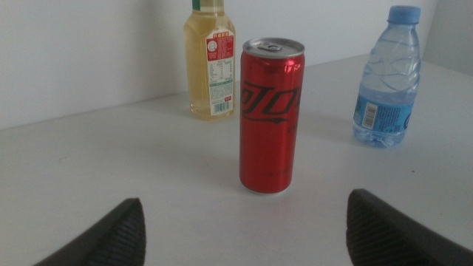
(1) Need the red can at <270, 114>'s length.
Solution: 15.2 centimeters
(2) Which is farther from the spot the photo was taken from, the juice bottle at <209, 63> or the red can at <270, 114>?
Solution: the juice bottle
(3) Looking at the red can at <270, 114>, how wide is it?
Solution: 5.4 centimeters
